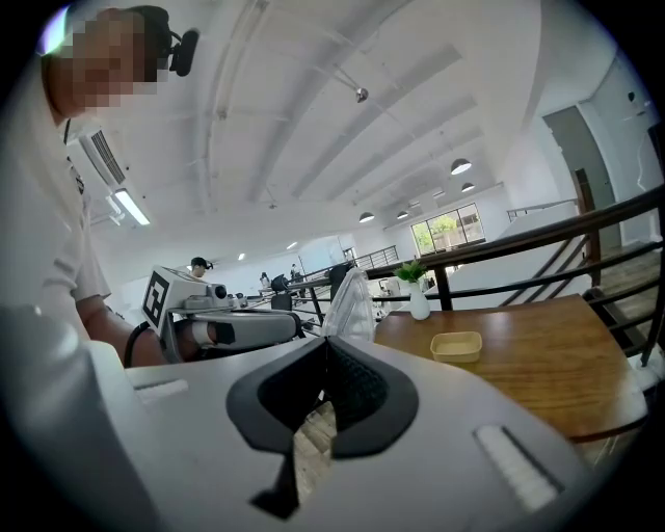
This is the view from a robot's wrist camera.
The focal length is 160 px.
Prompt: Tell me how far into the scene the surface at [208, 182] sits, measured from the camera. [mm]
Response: The depth is 2668 millimeters.

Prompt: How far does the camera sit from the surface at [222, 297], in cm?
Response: The camera is 18.8 centimeters from the surface at [222, 297].

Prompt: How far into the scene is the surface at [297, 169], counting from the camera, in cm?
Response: Estimated at 407.8 centimeters.

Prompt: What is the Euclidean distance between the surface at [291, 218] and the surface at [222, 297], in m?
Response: Looks like 5.729 meters.

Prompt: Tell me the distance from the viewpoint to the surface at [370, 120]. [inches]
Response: It's about 106.7 inches away.

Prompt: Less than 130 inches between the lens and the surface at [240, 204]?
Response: no

